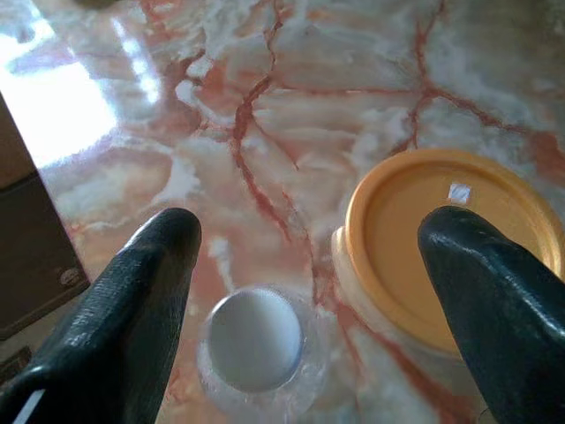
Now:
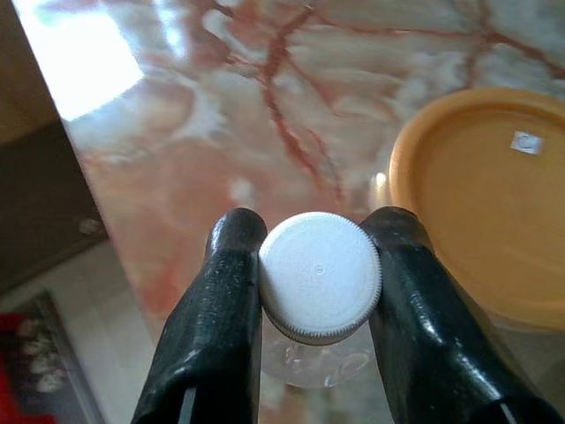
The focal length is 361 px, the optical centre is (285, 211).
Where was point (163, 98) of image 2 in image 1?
[142, 165]
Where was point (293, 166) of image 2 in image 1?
[264, 221]
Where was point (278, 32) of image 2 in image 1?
[244, 98]
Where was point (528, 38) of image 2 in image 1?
[460, 91]
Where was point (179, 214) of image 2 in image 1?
hidden
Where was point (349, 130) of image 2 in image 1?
[312, 184]
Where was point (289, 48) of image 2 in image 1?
[254, 111]
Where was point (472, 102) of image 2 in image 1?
[410, 160]
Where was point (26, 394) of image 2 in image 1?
out of view
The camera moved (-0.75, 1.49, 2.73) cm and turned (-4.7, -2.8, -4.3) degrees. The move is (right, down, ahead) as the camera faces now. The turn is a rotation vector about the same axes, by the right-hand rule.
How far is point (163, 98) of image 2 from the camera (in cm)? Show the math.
In image 1: (142, 165)
Lens distortion: small
Corrected for the turn = (142, 165) rotated by (4.7, 2.8, 4.3) degrees = (165, 126)
Disparity in y = 126 − 98 = 28 px
Pixels from centre = 126 − 211 = -85 px
Depth = (focal length × move down − pixels from centre × move ahead) ÷ disparity = (361 × 1.49 − (-85) × 2.73) ÷ 28 = (537.89 − (-232.05)) ÷ 28 = 769.94 ÷ 28 = 27.5 cm
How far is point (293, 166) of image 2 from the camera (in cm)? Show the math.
In image 1: (264, 221)
Lens distortion: small
Corrected for the turn = (264, 221) rotated by (4.7, 2.8, 4.3) degrees = (282, 190)
Disparity in y = 190 − 166 = 24 px
Pixels from centre = 190 − 211 = -21 px
Depth = (focal length × move down − pixels from centre × move ahead) ÷ disparity = (361 × 1.49 − (-21) × 2.73) ÷ 24 = (537.89 − (-57.33)) ÷ 24 = 595.22 ÷ 24 = 24.8 cm
